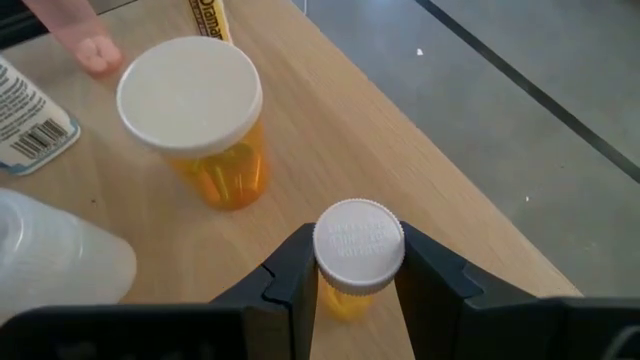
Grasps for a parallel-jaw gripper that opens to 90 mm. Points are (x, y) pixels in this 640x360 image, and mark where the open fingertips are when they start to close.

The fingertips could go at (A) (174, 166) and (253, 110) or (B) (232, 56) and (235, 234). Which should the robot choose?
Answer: B

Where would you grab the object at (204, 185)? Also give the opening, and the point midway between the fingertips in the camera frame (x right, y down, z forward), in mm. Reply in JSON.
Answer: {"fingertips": [[132, 174], [288, 103]], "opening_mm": 67, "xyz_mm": [-45, -18, 130]}

